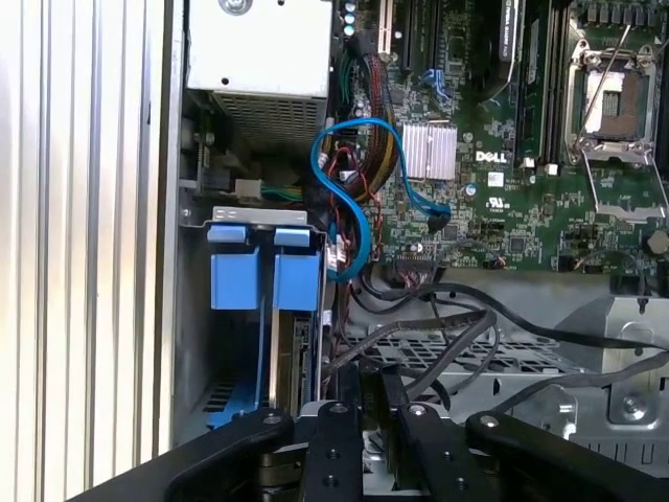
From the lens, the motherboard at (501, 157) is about 33.9 centimeters away.
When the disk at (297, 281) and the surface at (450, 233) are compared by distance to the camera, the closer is the disk at (297, 281).
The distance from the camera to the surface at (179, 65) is 17.5 centimeters.
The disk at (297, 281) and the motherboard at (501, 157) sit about 23.0 centimeters from each other.
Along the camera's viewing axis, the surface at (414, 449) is 9.3 centimeters out.
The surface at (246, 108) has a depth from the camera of 20.3 centimeters.
